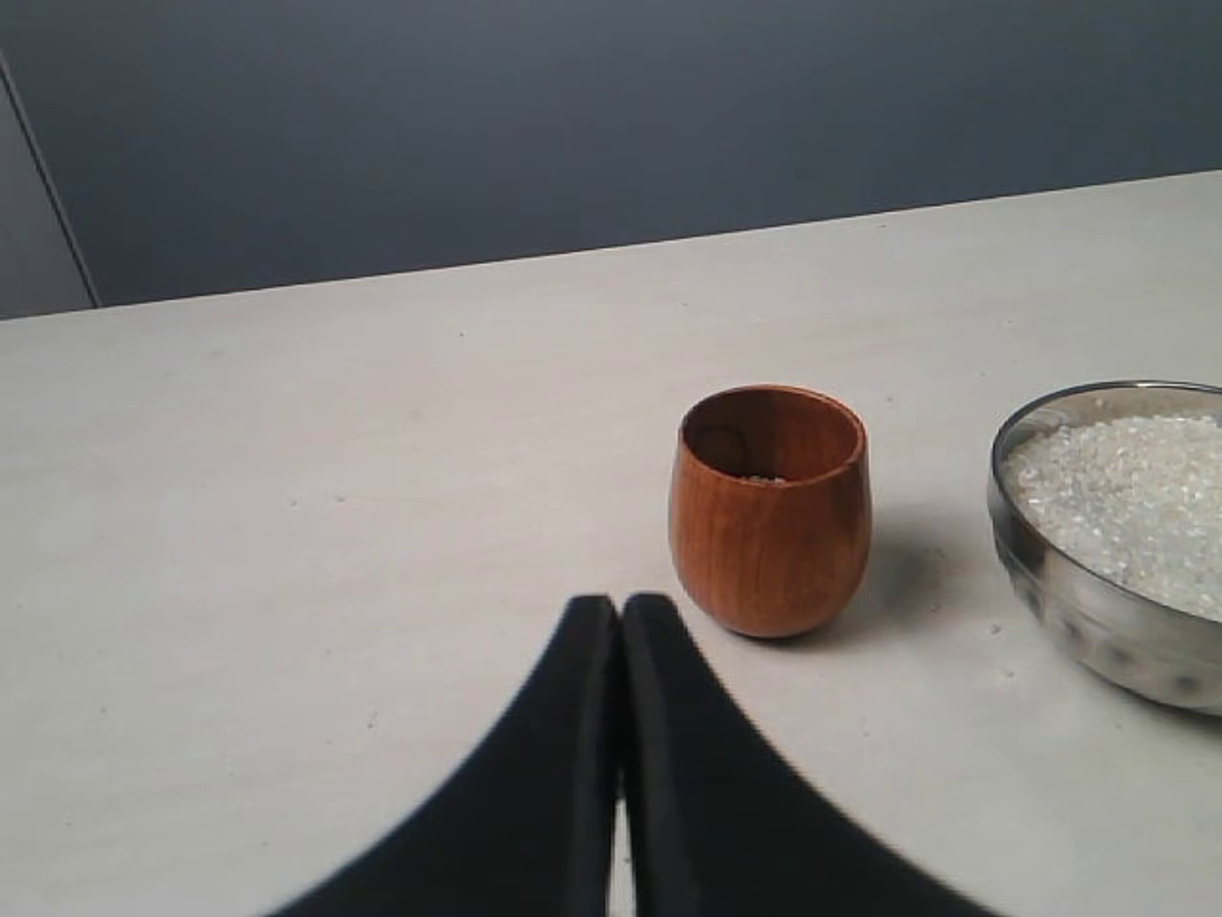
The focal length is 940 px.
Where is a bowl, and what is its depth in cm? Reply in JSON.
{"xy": [1152, 648], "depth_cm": 28.4}
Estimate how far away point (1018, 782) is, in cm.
30.4
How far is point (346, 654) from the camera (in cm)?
37.0
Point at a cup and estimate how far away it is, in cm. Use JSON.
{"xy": [757, 562], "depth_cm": 32.5}
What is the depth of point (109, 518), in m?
0.457
